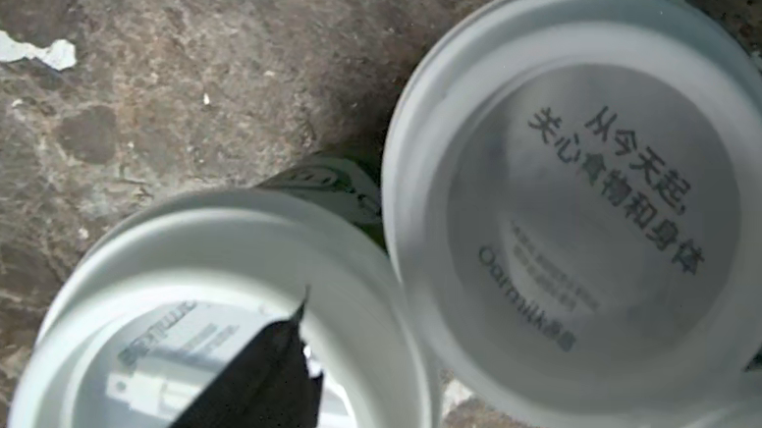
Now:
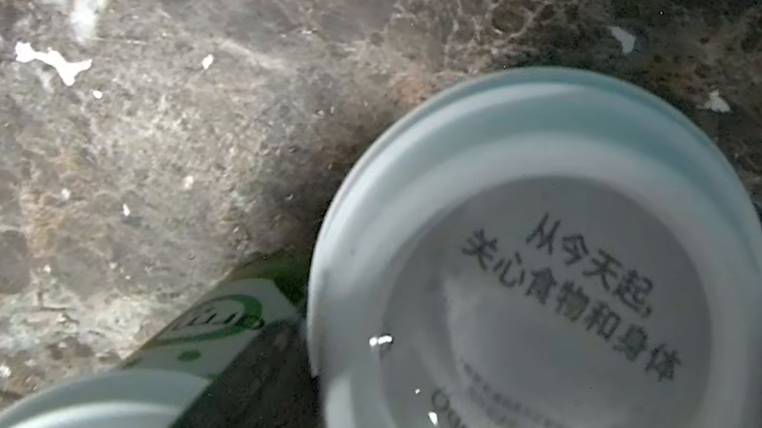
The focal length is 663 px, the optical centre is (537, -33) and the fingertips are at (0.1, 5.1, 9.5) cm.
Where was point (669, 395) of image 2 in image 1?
[689, 286]
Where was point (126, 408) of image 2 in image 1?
[239, 214]
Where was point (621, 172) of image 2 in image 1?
[676, 73]
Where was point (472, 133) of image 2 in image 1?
[547, 18]
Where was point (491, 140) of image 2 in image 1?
[564, 26]
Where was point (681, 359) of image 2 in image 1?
[705, 257]
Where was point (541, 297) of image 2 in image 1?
[591, 178]
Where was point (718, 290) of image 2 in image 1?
[749, 194]
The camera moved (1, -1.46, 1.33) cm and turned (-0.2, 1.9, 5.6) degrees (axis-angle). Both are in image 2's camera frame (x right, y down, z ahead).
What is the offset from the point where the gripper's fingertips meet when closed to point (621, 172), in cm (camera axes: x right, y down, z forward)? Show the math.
Same point in image 1: (676, 73)
Lens distortion: small
With the camera's turn undone = (676, 73) rotated by (0.2, -1.9, -5.6) degrees = (663, 57)
Shift in y = 57 - 172 = -115 px
Pixels from centre = 57 - (-33) = 90 px
Depth = (focal length · move down - pixels from centre · move ahead) / shift = (663 · (-1.46) - 90 · 1.33) / (-115) = (-967.98 - 119.7) / (-115) = -1087.68 / (-115) = 9.5 cm
Right of the camera ≈ 1.2 cm
Down from the camera ≈ 2.7 cm
Offset = (right, down, depth) - fingertips = (1.2, 2.7, 9.5) - (0.1, 5.1, 9.5) = (1.1, -2.4, 0.0) cm
Is that point where the fingertips would close? no
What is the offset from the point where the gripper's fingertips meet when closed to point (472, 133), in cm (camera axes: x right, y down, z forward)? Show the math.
Same point in image 1: (547, 18)
Lens distortion: small
With the camera's turn undone = (547, 18) rotated by (0.2, -1.9, -5.6) degrees = (530, 16)
Shift in y = 16 - 133 = -117 px
Pixels from centre = 16 - (-33) = 49 px
Depth = (focal length · move down - pixels from centre · move ahead) / shift = (663 · (-1.46) - 49 · 1.33) / (-117) = (-967.98 - 65.17) / (-117) = -1033.15 / (-117) = 8.8 cm
Right of the camera ≈ -0.9 cm
Down from the camera ≈ 2.0 cm
Offset = (right, down, depth) - fingertips = (-0.9, 2.0, 8.8) - (0.1, 5.1, 9.5) = (-1.0, -3.1, -0.7) cm
Is that point where the fingertips would close? no
